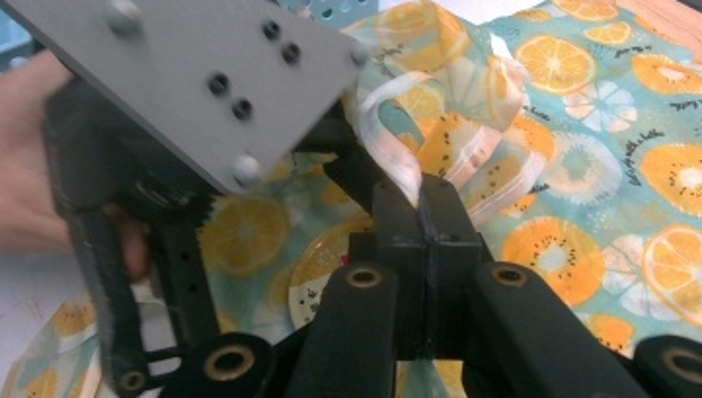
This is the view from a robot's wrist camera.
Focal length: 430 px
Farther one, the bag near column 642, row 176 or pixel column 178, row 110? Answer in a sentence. It's the bag near column 642, row 176.
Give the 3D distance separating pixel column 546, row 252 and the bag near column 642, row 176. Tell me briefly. About 74 millimeters.
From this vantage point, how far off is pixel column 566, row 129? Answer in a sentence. It's roughly 243 millimeters from the lens.
